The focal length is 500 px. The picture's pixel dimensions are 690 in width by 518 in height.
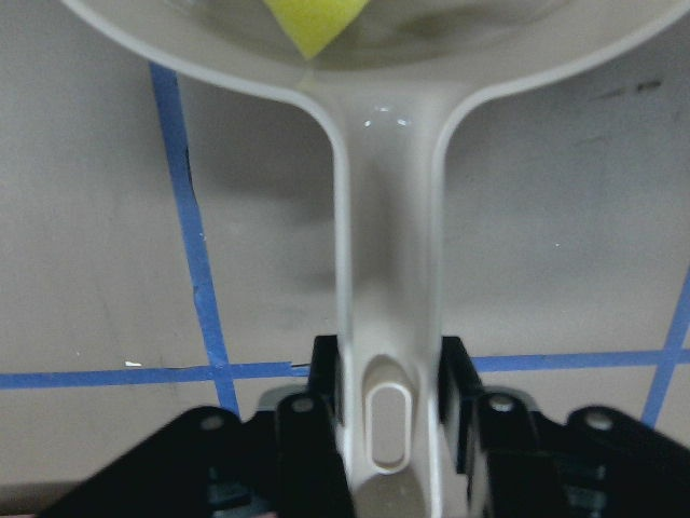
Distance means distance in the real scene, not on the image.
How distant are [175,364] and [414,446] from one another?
0.144 metres

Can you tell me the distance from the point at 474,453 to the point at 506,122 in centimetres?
14.8

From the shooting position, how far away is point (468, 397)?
11.8 cm

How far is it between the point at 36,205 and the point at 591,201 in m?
0.246

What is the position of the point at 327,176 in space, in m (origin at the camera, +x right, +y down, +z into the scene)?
(-0.010, -0.035, 0.216)

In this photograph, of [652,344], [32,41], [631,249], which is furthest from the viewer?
[652,344]

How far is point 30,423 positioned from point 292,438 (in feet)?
0.781

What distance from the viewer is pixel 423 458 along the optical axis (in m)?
0.158

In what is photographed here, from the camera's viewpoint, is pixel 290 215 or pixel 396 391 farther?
pixel 290 215

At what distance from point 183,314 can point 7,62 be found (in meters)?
0.127

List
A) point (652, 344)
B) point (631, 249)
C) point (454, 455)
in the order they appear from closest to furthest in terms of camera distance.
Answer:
point (454, 455), point (631, 249), point (652, 344)

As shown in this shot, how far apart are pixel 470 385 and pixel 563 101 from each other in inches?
5.48

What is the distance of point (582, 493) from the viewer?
101 mm

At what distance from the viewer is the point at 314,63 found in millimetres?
172

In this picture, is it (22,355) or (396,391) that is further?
(22,355)

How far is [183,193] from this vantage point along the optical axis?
21.8 centimetres

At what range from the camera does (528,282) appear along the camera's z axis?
23.7 centimetres

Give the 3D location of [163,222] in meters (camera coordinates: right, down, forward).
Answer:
(-0.083, -0.016, 0.223)

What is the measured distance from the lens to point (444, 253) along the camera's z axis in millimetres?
229

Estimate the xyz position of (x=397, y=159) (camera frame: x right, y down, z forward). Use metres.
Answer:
(0.015, -0.032, 0.162)

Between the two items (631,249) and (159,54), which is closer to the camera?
(159,54)

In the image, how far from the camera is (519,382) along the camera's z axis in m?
0.259

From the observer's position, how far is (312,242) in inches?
8.93
